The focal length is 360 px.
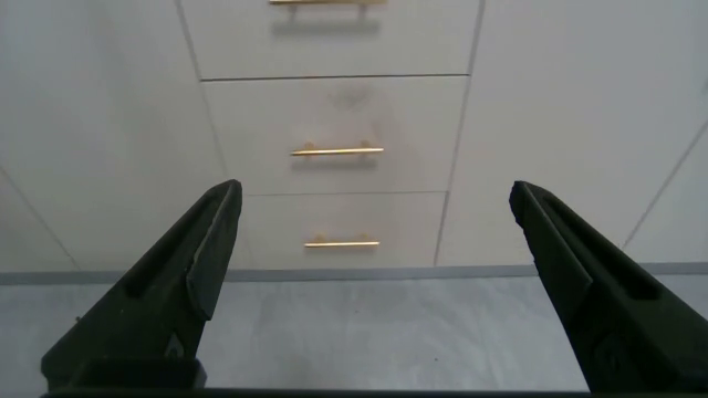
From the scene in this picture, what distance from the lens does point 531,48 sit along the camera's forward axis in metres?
0.552

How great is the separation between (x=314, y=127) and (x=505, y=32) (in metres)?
0.334

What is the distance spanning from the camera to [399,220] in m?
0.797

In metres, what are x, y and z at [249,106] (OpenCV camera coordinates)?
(-0.169, -0.151, 0.595)

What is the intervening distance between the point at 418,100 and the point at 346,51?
0.146m

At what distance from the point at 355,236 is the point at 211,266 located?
0.727 meters

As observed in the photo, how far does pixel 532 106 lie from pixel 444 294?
0.482m

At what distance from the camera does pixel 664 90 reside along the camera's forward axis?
598 millimetres

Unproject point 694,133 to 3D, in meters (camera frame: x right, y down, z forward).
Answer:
(0.630, -0.118, 0.654)

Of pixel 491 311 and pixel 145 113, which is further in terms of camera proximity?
pixel 491 311

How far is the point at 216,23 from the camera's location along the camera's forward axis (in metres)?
0.504

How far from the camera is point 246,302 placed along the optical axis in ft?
2.808

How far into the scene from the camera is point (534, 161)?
0.697 meters

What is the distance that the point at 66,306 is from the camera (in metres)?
0.857

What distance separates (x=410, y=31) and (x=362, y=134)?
188 millimetres

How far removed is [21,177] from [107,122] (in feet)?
0.867

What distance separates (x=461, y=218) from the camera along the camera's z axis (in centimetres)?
79.7

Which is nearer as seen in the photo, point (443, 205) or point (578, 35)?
point (578, 35)

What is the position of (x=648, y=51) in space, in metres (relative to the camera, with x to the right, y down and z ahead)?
(0.463, -0.228, 0.554)

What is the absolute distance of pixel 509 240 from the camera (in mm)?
851
